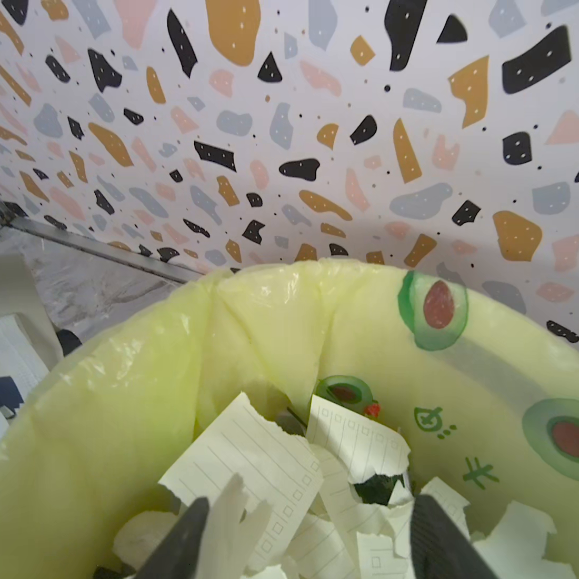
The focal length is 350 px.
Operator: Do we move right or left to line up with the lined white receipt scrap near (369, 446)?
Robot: Right
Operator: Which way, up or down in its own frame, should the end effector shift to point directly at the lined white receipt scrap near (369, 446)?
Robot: Down
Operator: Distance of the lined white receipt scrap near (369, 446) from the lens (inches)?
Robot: About 8.9 inches
